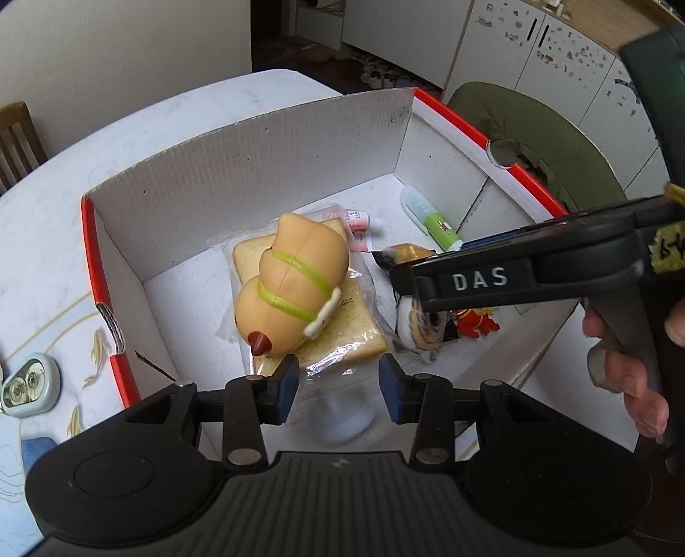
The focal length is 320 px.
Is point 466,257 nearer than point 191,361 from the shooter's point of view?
Yes

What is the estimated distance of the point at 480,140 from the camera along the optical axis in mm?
211

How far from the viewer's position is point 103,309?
0.383 ft

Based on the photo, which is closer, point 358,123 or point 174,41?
point 358,123

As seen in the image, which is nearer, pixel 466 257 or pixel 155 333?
pixel 466 257

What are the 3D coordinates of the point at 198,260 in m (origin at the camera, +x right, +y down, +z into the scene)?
(-0.117, -0.021, 0.248)

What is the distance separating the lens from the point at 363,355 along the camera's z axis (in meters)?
0.181

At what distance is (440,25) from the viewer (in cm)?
135.9

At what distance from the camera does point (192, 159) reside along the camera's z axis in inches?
7.16

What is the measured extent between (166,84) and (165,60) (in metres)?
0.095

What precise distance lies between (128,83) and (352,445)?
47.15 inches

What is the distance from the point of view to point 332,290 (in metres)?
0.158

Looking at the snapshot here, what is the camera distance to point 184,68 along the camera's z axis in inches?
33.65

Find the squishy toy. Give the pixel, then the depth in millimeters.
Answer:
(291, 282), 148 millimeters

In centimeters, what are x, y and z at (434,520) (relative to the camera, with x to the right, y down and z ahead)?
(1.6, 4.0, 4.2)

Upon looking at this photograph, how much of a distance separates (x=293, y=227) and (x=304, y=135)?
0.104 m

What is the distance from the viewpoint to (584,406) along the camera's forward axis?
221 millimetres

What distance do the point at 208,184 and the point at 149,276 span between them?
0.305 ft
